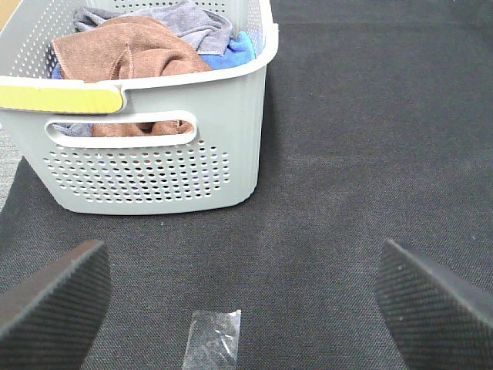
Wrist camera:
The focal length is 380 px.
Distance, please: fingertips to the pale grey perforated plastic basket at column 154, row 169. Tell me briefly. Estimated at 25.1 centimeters.
